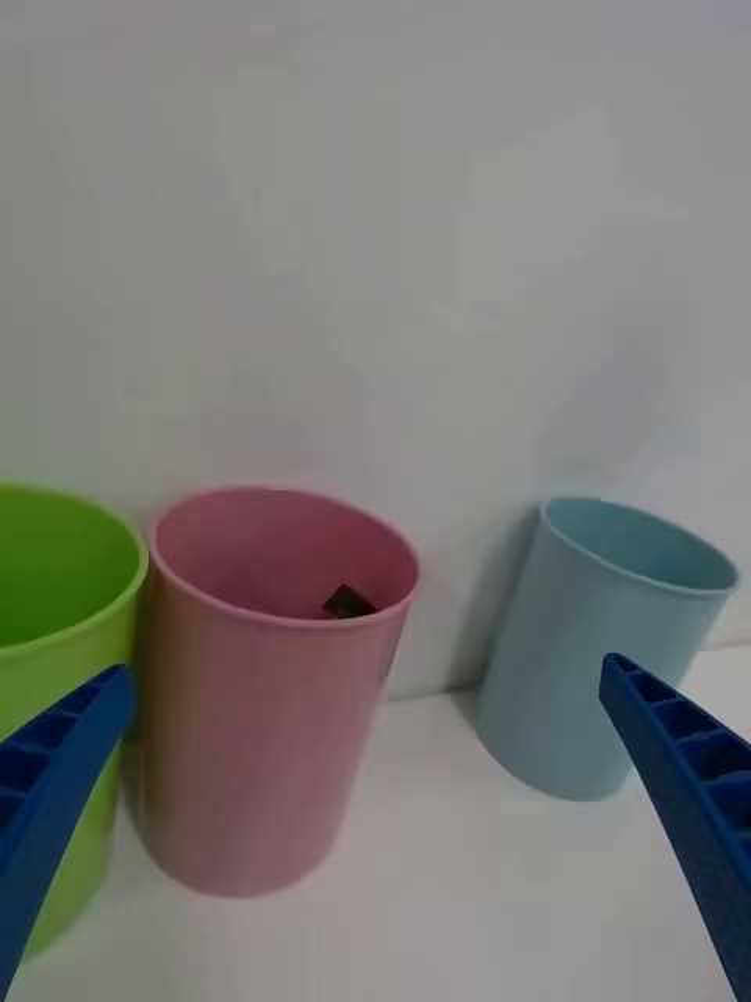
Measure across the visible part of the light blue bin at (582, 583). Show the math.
Actual span ≈ 26.4 cm
Edge pixels: (522, 779), (653, 517)
Apparent span = √((653 − 522)² + (779 − 517)²) = 293 px
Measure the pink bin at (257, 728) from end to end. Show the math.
Actual span ≈ 26.4 cm
Edge pixels: (270, 890), (287, 491)
Apparent span = √((287 − 270)² + (890 − 491)²) = 399 px
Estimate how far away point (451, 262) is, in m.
0.420
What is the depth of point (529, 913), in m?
0.427
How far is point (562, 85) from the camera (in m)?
0.394
